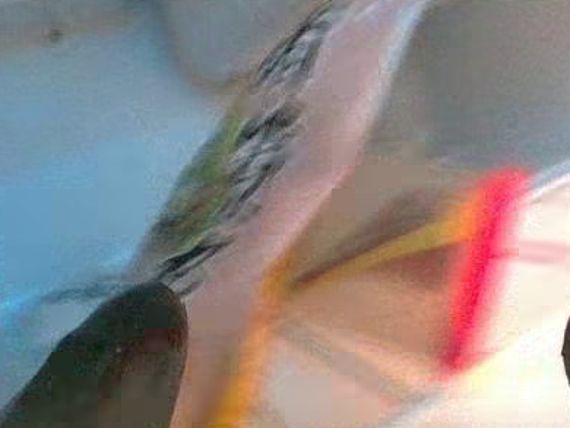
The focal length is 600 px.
The range from the camera to the blurred pale packet at pixel [287, 126] is 16 cm.
Going straight from the blurred pale packet at pixel [287, 126] to pixel [184, 256] covers 5 cm.
In this image, the depth of pixel [303, 135] is roughly 15 cm.
